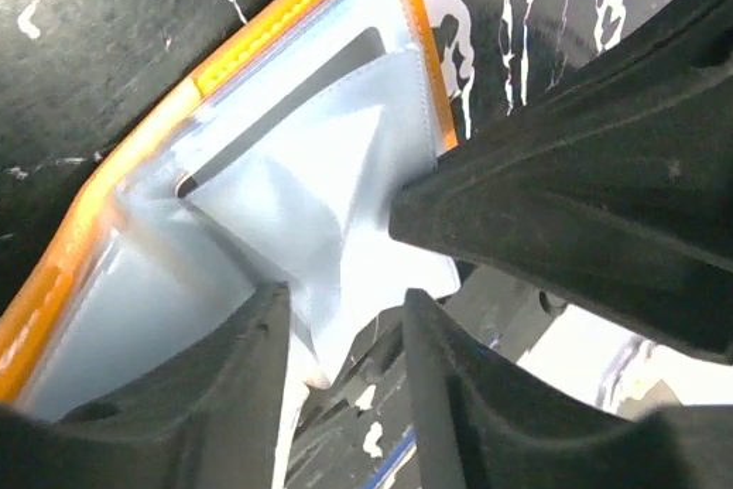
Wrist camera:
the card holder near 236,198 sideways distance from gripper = 2.1 cm left
